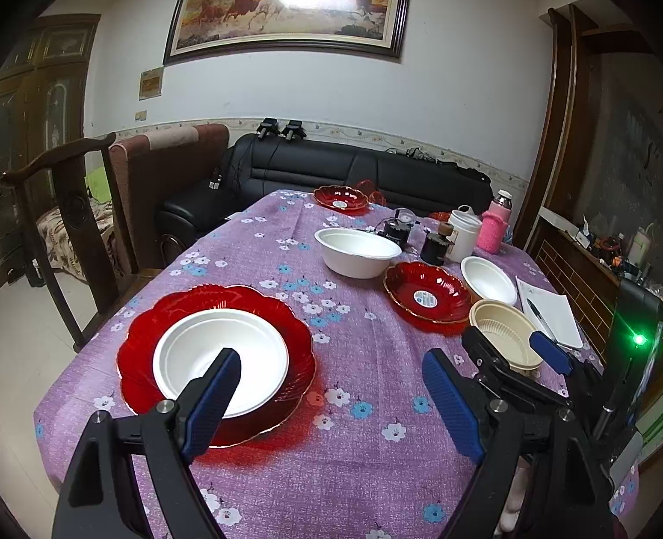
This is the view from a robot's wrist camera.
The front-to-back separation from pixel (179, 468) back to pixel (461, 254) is 524 millimeters.
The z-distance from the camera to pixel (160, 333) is 241 millimeters.
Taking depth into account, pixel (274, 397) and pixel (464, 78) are 2055 millimeters apart.
